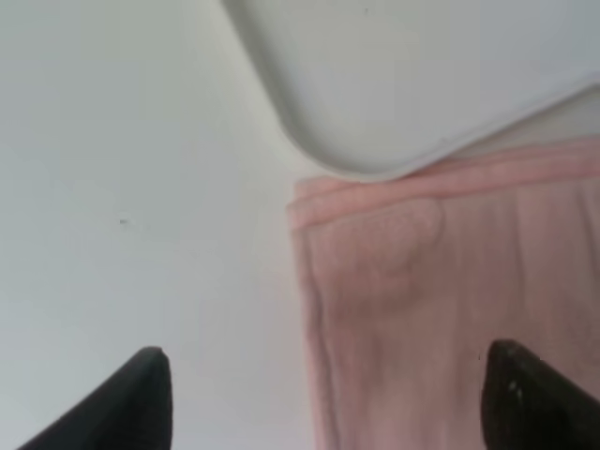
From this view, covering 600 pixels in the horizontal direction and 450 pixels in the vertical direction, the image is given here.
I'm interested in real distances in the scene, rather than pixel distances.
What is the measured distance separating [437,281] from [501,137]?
0.056m

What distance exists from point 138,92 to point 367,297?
11.1 centimetres

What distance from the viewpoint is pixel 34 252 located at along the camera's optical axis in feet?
0.659

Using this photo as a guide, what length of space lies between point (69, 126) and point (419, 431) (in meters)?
0.161

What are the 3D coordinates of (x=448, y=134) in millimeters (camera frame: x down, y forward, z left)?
(-31, 201, -53)

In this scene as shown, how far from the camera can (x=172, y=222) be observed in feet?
0.662

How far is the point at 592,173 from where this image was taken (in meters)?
0.199

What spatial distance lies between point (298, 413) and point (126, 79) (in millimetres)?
134

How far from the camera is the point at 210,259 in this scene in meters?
0.200

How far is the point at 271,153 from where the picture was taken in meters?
0.203

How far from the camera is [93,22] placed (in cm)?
21.2

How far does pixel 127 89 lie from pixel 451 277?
134 mm

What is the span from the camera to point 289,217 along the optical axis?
19.8 centimetres

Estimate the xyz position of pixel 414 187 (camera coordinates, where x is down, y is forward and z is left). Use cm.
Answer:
(-1.2, 19.7, -4.0)

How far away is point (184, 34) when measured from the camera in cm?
21.1

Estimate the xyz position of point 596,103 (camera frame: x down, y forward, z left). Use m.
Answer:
(-0.042, 0.204, -0.105)

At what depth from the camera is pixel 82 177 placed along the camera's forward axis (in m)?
0.205

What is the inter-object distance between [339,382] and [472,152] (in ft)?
0.301
